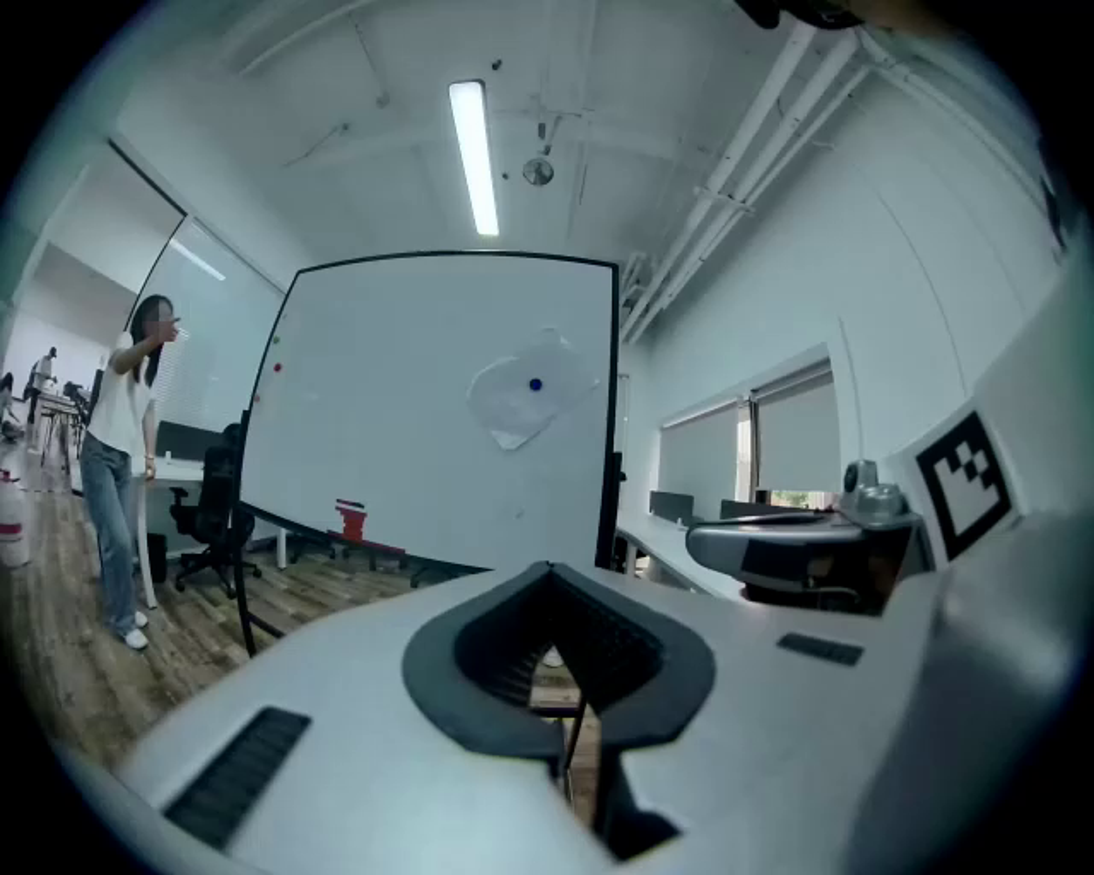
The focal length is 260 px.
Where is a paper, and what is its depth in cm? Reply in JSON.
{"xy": [522, 402], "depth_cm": 60.8}
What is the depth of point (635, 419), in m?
2.792
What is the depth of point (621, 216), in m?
1.908
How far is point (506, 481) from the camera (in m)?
0.585
